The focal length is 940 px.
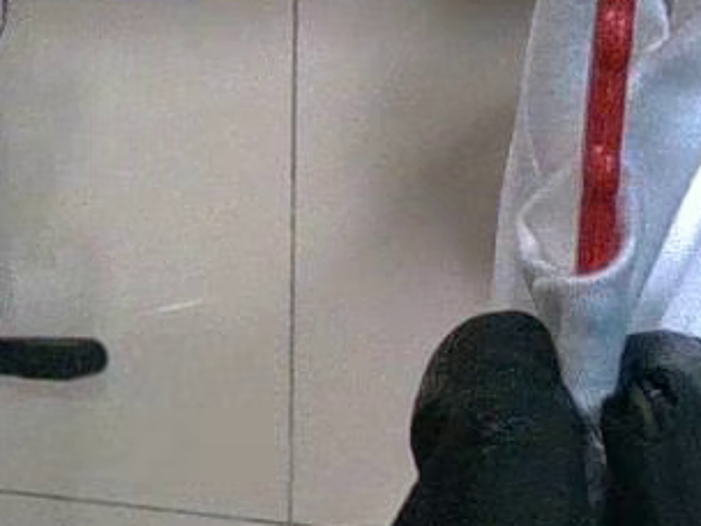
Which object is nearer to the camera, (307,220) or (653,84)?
(653,84)

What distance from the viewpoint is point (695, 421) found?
0.070 metres

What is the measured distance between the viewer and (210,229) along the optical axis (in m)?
0.881

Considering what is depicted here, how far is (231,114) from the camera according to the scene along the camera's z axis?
2.828 ft

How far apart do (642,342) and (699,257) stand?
18mm

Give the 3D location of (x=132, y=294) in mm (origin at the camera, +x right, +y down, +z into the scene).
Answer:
(-198, 30, 914)

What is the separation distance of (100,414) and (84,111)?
0.284 metres

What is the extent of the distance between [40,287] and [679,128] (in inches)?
36.27

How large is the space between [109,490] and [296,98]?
0.421m

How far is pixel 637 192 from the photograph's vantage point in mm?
86

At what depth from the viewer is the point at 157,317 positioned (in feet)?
2.979

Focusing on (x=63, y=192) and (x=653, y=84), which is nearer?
(x=653, y=84)

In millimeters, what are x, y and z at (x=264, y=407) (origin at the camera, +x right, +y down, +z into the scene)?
(-76, 133, 880)

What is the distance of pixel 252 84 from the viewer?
852 mm

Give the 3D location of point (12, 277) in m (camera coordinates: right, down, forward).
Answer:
(-0.317, 0.016, 0.957)

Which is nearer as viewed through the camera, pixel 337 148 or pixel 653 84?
pixel 653 84

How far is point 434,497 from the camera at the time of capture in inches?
2.69

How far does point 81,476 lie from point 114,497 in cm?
3.9

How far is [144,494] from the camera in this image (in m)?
0.933

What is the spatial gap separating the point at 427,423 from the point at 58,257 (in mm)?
903

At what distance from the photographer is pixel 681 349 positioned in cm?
7.6
